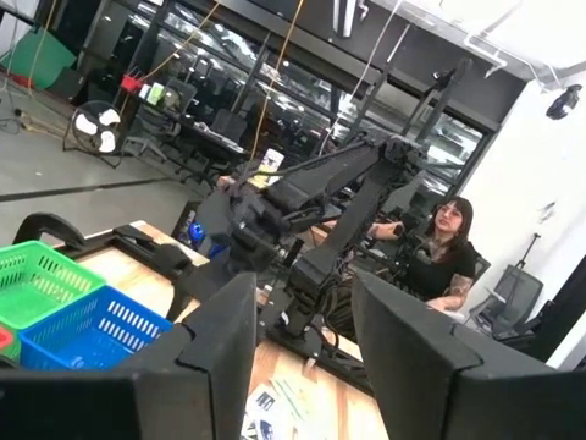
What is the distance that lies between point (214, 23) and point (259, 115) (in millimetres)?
1048

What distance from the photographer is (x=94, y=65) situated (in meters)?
4.270

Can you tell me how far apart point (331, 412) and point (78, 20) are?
16.336ft

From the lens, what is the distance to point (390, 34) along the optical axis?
380.7 cm

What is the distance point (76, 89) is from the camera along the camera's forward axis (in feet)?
14.275

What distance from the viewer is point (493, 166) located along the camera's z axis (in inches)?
145.95

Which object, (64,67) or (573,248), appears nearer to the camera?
(573,248)

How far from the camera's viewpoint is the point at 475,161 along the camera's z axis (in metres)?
3.900

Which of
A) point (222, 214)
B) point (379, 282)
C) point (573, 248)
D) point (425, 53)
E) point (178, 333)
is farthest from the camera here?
point (425, 53)

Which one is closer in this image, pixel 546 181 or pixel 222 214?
pixel 222 214

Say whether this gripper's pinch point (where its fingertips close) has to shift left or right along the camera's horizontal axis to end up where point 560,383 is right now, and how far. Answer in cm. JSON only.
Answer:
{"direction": "right", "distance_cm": 2.3}

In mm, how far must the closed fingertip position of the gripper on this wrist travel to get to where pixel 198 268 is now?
429

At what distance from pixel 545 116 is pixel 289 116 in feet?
7.488

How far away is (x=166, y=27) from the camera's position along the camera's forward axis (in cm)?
407.2

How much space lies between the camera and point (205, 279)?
492 millimetres

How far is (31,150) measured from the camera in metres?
3.244

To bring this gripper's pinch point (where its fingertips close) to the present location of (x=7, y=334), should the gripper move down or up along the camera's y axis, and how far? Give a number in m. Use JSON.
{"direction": "down", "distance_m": 0.080}

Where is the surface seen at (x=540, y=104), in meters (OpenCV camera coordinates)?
(2.186, -1.022, 3.612)

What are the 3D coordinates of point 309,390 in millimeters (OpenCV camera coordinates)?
(25, 263, 610)

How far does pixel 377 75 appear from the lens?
3.811 m

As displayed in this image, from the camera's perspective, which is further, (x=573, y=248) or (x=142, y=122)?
(x=142, y=122)

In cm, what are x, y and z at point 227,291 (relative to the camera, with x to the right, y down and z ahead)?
(-1.5, 1.7, 9.1)

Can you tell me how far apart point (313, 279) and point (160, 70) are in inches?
160.14

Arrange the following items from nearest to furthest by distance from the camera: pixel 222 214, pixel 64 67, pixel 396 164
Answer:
pixel 222 214
pixel 396 164
pixel 64 67

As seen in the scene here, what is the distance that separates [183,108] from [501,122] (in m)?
3.071

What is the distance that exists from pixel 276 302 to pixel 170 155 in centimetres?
427.0

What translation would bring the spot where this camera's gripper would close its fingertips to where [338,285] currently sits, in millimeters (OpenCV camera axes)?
(74, 93, 579)
